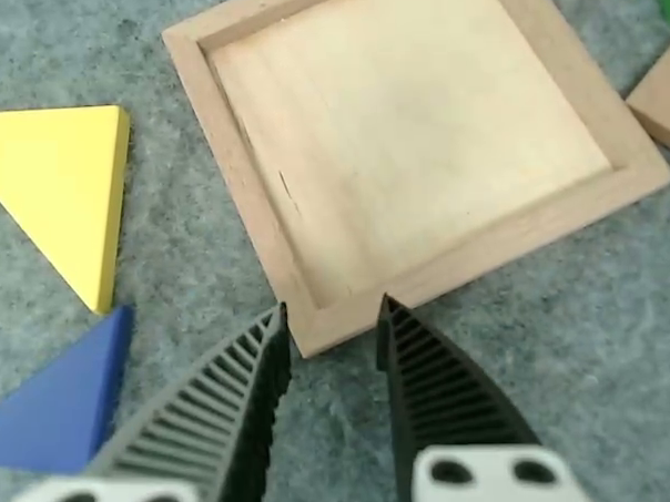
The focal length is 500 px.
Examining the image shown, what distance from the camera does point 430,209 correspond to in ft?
0.483

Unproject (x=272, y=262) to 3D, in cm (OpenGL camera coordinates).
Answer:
(-1.8, -0.3, -14.7)

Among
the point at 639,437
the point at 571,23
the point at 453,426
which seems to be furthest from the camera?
the point at 571,23

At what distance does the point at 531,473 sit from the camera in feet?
0.240

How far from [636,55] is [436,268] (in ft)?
0.288

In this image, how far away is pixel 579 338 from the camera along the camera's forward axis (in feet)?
0.449

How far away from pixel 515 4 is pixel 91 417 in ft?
0.562

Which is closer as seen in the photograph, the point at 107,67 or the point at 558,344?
the point at 558,344

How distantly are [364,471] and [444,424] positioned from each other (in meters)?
0.063

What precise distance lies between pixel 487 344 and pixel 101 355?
10.7 centimetres

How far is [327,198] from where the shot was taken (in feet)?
0.496

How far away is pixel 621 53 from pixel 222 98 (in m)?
0.122

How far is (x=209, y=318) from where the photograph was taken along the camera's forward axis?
0.148 meters

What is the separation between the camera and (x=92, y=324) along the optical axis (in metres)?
0.151

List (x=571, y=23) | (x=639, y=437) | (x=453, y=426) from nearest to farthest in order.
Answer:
(x=453, y=426) → (x=639, y=437) → (x=571, y=23)

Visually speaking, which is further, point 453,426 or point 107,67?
point 107,67

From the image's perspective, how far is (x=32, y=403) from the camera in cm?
13.8

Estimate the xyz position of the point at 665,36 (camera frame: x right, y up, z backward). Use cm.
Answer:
(9.9, 6.5, -14.9)

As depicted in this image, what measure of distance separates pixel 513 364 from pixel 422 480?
77mm

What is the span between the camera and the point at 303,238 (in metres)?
0.149

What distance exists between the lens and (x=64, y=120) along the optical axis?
6.29 inches

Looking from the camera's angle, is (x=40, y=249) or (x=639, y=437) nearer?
(x=639, y=437)

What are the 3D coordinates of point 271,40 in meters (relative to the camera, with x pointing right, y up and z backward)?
(-0.021, 0.068, -0.163)
